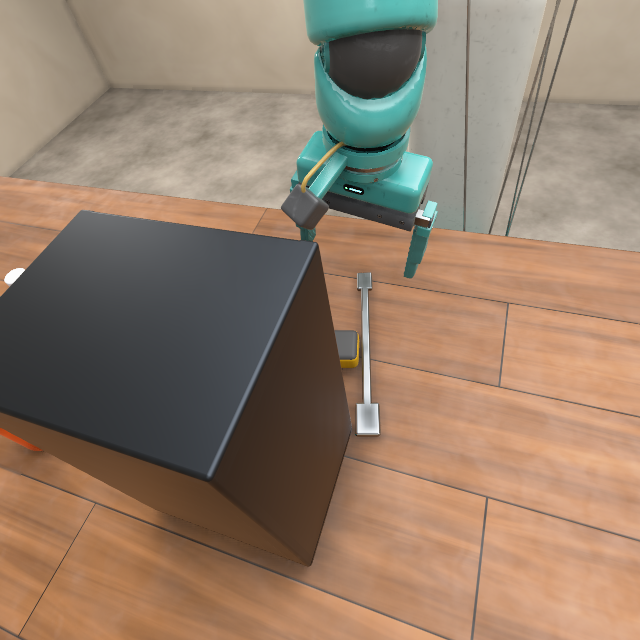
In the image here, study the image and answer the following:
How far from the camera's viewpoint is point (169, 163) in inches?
96.23

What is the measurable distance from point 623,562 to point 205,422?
455mm

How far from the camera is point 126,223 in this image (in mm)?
318

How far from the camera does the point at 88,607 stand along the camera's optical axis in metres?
0.462

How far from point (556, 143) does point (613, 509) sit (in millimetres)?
2130

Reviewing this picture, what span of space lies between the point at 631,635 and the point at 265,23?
9.567ft

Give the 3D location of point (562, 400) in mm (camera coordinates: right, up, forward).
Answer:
(298, -99, 527)

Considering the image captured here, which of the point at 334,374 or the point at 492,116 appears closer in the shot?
the point at 334,374

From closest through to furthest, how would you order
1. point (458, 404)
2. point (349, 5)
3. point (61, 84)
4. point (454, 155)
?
point (349, 5), point (458, 404), point (454, 155), point (61, 84)

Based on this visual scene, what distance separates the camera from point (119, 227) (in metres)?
0.316

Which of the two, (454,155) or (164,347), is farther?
(454,155)

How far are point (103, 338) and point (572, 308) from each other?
1.956ft

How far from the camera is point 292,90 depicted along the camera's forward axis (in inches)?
107.06

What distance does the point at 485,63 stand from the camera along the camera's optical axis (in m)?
0.967

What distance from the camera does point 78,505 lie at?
529 mm

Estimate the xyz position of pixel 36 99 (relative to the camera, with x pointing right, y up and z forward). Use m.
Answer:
(-1.760, 1.369, 2.662)

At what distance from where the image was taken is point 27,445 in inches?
22.00

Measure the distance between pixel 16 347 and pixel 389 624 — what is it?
0.410 metres

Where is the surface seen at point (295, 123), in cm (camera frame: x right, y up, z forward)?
(-14.4, 115.6, 252.1)

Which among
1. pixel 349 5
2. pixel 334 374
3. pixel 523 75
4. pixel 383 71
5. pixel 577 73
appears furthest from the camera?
pixel 577 73

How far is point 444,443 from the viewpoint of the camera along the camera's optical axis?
0.515 m

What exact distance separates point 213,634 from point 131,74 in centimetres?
350.1

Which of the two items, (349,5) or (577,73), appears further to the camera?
(577,73)
